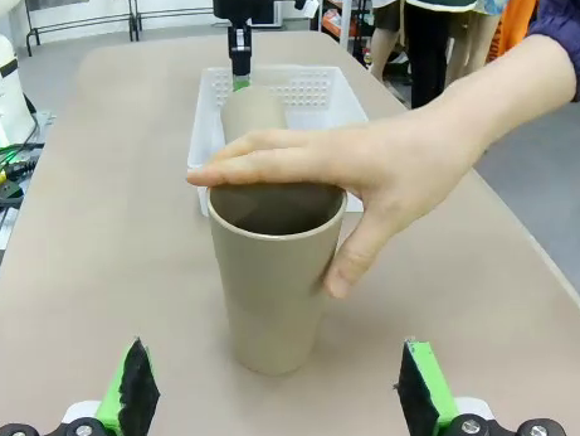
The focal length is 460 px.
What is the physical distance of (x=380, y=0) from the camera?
218.7cm

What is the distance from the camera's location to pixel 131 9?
3.582 m

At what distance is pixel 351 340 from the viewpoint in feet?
1.256

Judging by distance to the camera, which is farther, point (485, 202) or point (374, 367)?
point (485, 202)

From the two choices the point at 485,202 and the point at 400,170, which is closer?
the point at 400,170

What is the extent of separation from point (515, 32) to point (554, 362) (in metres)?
2.639

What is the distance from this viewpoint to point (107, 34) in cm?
375.4

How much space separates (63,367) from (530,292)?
1.495ft

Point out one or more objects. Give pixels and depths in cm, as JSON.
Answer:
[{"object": "basket", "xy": [300, 85], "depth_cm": 68.8}, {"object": "upright cup", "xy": [274, 287], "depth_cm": 27.1}]

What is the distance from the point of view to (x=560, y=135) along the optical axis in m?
2.583

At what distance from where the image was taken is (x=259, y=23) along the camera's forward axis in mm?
579

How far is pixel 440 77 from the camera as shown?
205.5 centimetres

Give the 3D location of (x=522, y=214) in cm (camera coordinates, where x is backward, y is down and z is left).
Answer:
(-192.7, -1.4, -107.8)

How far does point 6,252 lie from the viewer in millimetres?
440

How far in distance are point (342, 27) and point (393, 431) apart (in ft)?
9.964

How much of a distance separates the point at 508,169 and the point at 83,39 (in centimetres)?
361.4

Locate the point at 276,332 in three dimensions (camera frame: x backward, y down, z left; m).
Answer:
(-0.304, 0.078, 0.009)

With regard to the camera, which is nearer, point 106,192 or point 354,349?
point 354,349
